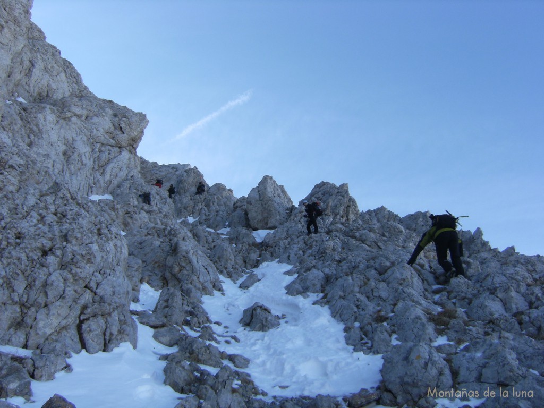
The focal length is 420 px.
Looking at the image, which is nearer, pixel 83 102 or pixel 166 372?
pixel 166 372

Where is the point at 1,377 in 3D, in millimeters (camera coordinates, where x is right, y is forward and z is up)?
(-6951, 10883, -4477)

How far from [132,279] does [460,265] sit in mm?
16128

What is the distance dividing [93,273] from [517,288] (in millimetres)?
17742

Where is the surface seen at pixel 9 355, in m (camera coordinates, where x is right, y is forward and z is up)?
(-7.34, 11.82, -4.22)

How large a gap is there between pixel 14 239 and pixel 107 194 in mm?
16634

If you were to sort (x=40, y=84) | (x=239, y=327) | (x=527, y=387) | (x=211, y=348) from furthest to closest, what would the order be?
(x=40, y=84) → (x=239, y=327) → (x=211, y=348) → (x=527, y=387)

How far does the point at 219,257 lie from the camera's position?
27.0 metres

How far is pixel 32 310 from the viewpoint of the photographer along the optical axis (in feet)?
43.5

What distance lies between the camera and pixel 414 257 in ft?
72.0

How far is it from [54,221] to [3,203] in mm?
1740

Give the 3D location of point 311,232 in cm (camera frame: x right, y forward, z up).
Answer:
(281, 3048, -205)

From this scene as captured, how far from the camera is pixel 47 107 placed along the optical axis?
27.3 metres

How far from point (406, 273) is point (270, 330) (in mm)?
7363

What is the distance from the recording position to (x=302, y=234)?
100 feet

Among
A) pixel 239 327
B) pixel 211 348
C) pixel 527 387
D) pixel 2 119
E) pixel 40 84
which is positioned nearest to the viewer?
pixel 527 387

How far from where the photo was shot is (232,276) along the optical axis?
25.3 meters

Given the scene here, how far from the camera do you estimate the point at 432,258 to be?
89.7ft

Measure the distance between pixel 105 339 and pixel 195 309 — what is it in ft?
19.2

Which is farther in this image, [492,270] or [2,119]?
[2,119]

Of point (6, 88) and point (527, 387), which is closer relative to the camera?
point (527, 387)

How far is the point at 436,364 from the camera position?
13.2 metres

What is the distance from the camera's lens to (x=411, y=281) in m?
20.5
